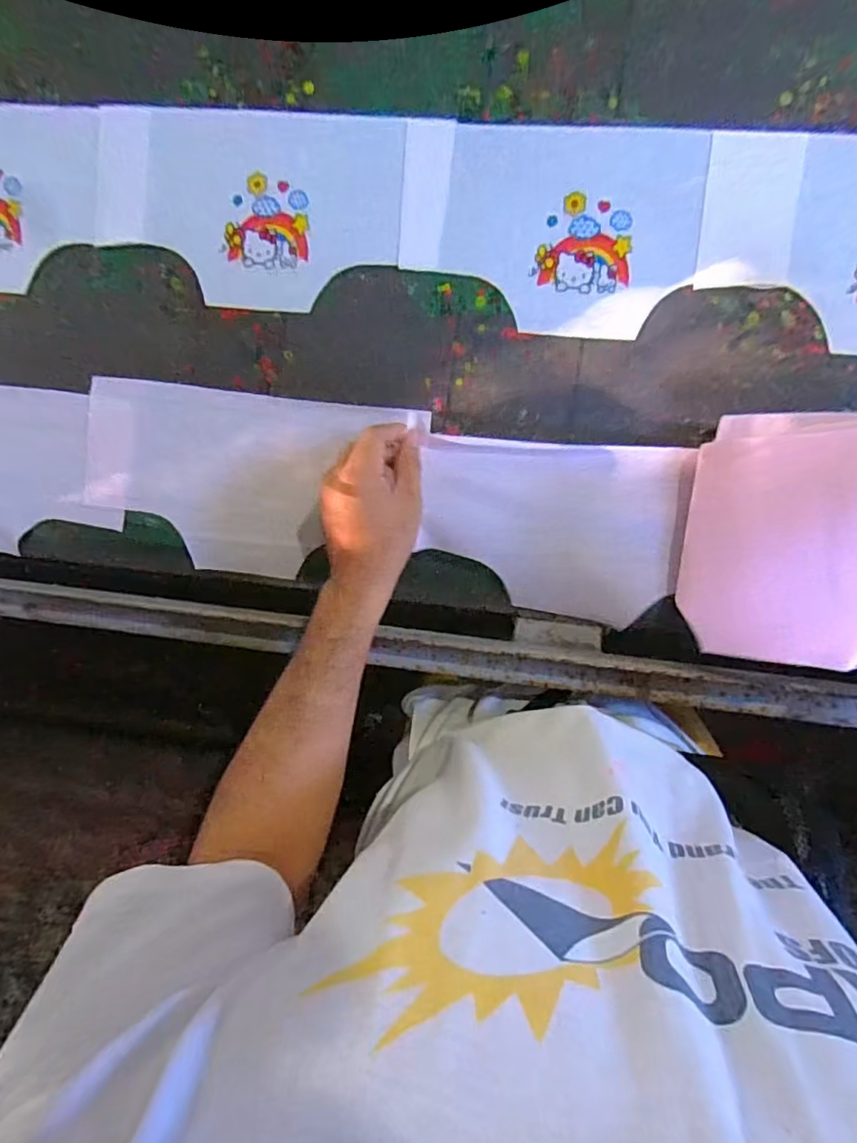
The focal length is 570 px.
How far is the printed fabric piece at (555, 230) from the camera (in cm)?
48.7
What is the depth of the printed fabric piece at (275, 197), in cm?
51.3
